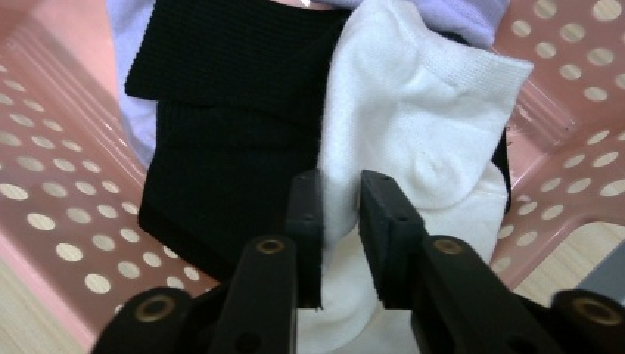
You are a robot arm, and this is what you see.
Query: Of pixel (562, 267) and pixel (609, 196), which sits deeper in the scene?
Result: Pixel (562, 267).
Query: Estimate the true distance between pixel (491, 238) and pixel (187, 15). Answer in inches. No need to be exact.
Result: About 7 inches.
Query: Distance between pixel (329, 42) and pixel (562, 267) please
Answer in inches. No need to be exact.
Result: About 6 inches.
